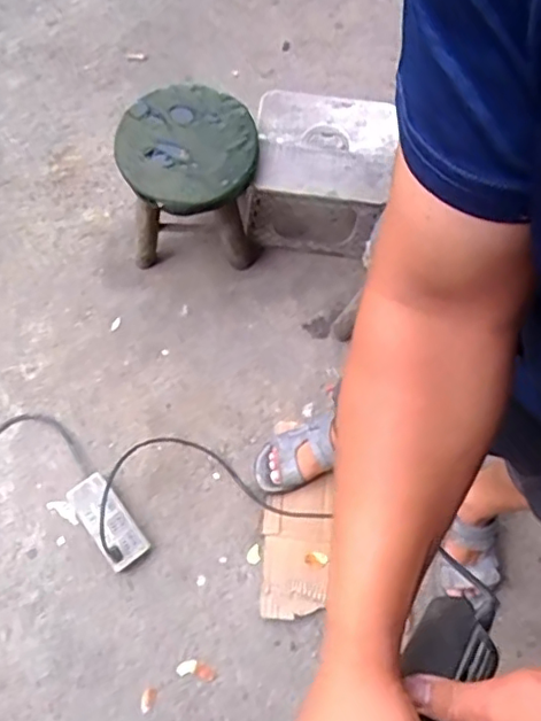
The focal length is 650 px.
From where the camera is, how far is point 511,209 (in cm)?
29.8

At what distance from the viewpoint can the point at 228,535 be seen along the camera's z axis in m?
1.238

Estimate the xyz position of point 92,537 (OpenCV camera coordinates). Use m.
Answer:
(-0.339, 0.337, 1.237)

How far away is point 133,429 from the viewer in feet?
4.304

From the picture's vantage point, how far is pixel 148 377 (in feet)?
4.476

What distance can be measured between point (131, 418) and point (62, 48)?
1.059m

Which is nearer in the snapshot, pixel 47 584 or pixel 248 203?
pixel 47 584

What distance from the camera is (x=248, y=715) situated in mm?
1139

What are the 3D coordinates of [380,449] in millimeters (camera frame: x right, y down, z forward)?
(61, 49, 366)

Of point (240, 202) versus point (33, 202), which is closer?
point (240, 202)

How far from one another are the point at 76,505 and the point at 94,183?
767mm

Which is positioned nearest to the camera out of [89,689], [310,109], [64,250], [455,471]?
[455,471]

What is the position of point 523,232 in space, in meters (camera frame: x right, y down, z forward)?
(0.119, -0.060, 0.310)

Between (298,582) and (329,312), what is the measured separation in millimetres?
554

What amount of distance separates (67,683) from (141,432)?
18.40 inches

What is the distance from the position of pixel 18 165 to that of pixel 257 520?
1.023 m

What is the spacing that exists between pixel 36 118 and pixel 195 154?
64.0 centimetres

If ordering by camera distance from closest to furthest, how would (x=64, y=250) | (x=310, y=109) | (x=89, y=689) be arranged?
(x=89, y=689) < (x=310, y=109) < (x=64, y=250)

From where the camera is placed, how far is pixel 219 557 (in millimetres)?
1222

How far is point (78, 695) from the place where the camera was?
115.9 cm

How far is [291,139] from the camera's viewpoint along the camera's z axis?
128.5 cm

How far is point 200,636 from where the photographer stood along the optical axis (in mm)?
1179

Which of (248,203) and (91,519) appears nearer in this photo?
(91,519)
